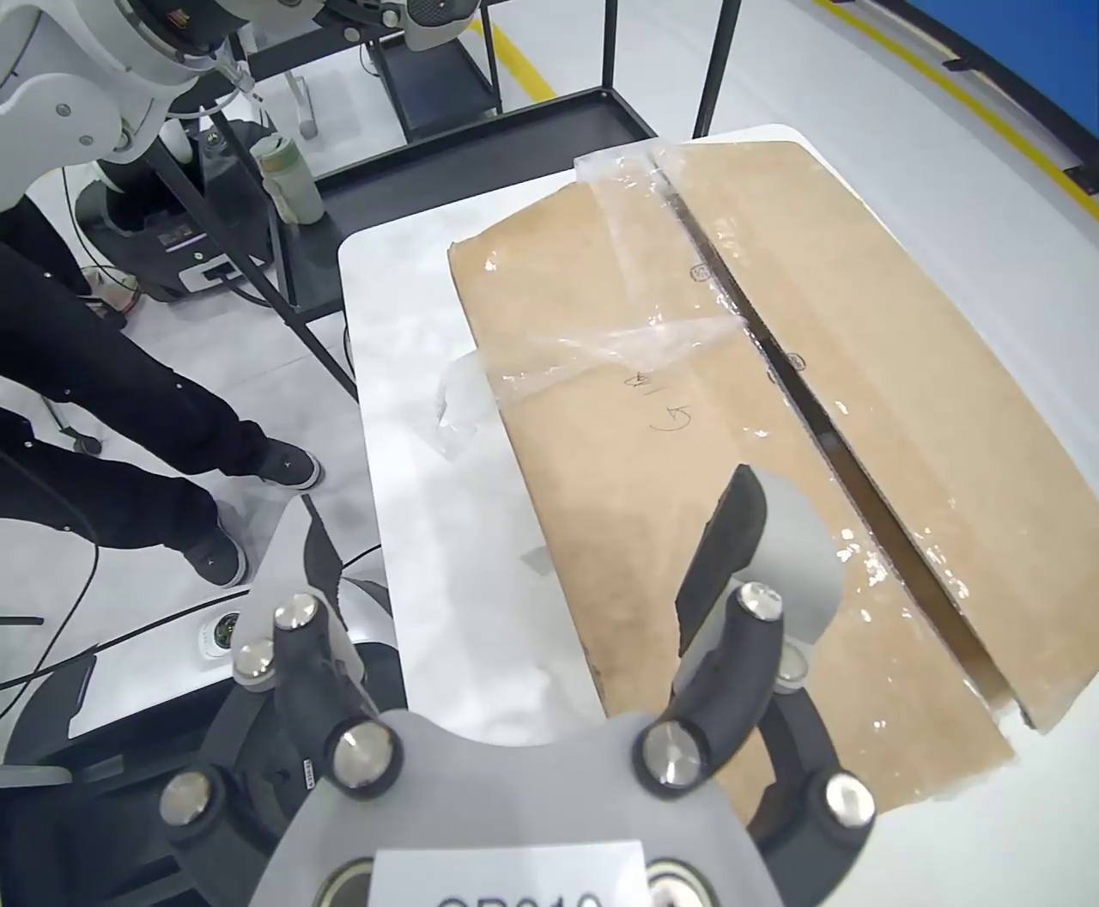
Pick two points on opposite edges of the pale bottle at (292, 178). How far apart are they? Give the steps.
True size ≈ 8.5 cm
Endpoints: (267, 192), (309, 170)
Apparent size = √((309 − 267)² + (192 − 170)²) = 47 px
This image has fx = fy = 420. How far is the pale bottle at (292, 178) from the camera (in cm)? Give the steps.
Depth = focal length × true size ÷ apparent size = 420 × 8.5 ÷ 47 = 76.0 cm
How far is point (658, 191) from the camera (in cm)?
24.1
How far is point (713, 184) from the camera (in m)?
0.246
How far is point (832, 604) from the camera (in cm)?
7.6
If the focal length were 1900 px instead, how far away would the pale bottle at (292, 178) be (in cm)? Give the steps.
Depth = focal length × true size ÷ apparent size = 1900 × 8.5 ÷ 47 = 343.6 cm
